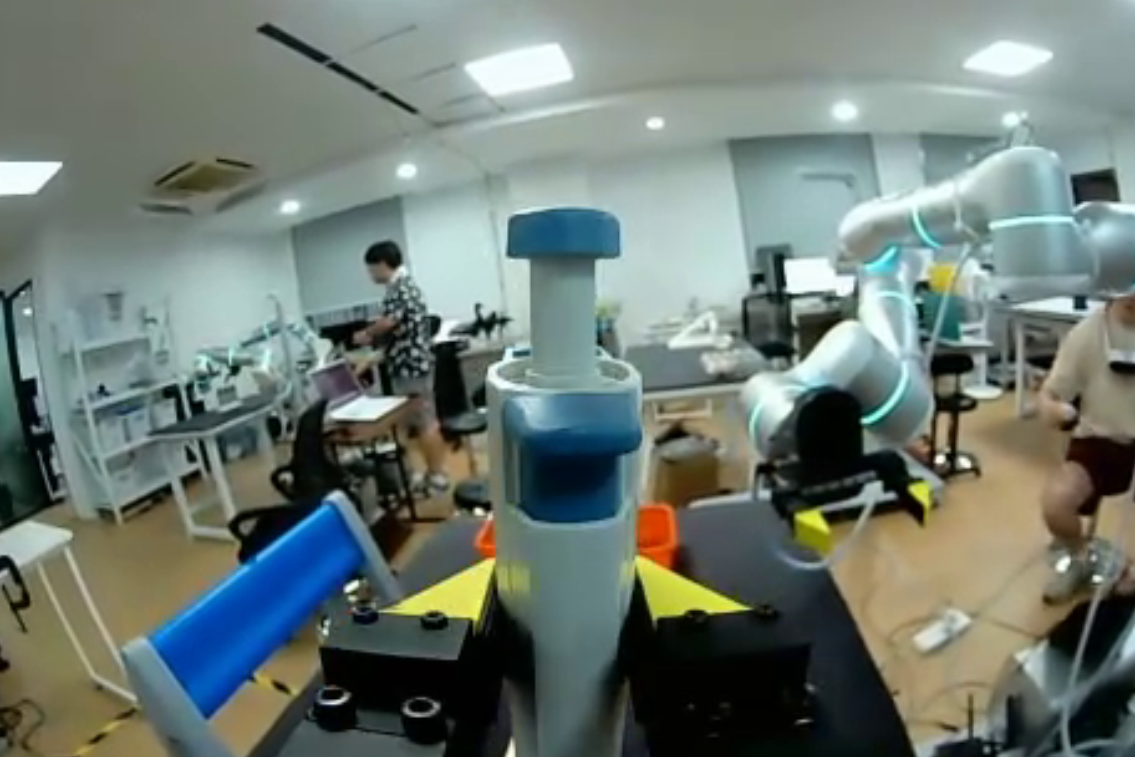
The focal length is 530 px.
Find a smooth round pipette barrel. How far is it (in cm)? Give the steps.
Pixel: (561, 240)
Edge pixels: (563, 210), (563, 374)
Size in the image = 374 - 210 = 164 px
Actual size ≈ 2.4 cm
Depth = focal length * actual size / size in the image = 530 * 2.4 / 164 = 7.8 cm
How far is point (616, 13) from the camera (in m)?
2.405
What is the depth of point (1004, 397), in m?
3.153
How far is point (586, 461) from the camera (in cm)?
7.3
